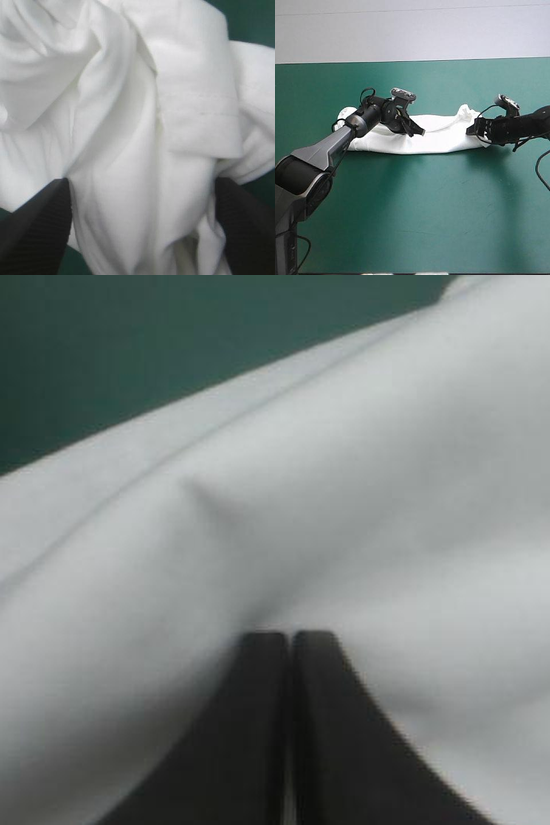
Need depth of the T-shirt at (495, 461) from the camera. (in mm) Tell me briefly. The depth is 119 mm.
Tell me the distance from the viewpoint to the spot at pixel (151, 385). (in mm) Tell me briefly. About 123 mm from the camera.
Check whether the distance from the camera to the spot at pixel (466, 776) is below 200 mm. yes
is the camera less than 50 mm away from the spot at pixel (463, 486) no
